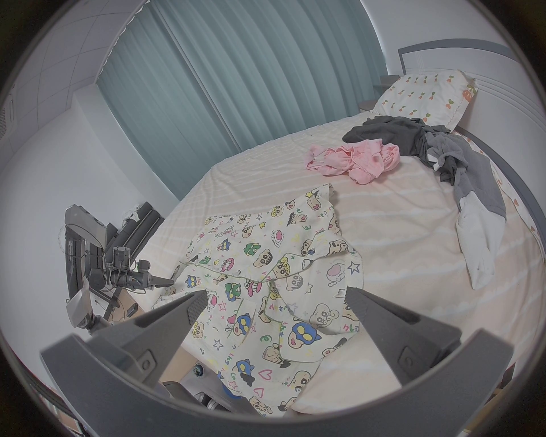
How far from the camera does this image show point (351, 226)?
0.316 m

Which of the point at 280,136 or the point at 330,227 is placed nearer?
the point at 330,227

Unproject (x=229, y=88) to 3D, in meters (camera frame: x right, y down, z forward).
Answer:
(-0.419, -1.266, 1.114)

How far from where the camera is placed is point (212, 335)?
0.261 metres

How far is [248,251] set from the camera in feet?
1.282

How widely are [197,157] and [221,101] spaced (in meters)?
0.775

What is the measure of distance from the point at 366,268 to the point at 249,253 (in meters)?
0.281

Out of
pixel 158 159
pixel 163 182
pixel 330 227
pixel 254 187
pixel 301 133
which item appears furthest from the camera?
pixel 163 182

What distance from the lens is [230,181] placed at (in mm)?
909

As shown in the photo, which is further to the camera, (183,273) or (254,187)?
(254,187)

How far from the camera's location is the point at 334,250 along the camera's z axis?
268 mm

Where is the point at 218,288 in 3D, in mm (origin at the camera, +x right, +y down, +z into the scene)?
(-141, 181, 347)

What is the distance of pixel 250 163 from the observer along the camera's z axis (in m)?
0.989

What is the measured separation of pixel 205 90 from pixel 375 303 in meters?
1.859

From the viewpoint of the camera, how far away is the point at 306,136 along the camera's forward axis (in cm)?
91.7

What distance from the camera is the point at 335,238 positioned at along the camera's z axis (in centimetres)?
28.9

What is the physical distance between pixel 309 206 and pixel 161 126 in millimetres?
2129

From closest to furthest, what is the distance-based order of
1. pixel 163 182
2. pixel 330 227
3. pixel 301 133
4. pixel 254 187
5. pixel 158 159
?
pixel 330 227, pixel 254 187, pixel 301 133, pixel 158 159, pixel 163 182

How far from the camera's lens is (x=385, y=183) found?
354 mm

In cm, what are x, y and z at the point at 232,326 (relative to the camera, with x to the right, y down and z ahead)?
(-8.6, 22.9, 26.4)

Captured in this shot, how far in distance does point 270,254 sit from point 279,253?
0.079 ft

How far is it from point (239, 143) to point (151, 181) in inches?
65.69
